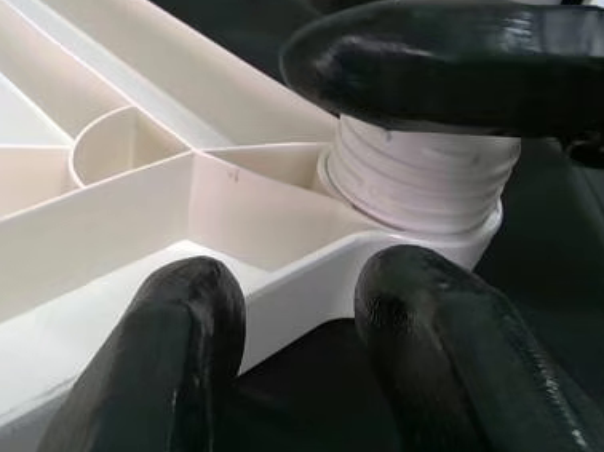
* **the ribbed collar at <414, 179> depth estimate:** 17 centimeters
* **measured depth of the surface at <174, 99>:** 27 centimeters
* **measured depth of the surface at <400, 323>:** 8 centimeters
* **range the ribbed collar at <414, 179> to the surface at <588, 154>:** 4 centimeters
* **Euclidean the surface at <432, 269>–the surface at <174, 99>:** 20 centimeters
* **range to the surface at <381, 348>:** 9 centimeters
* **foreground pick, the surface at <417, 96> vs the surface at <128, 205>:** the surface at <417, 96>
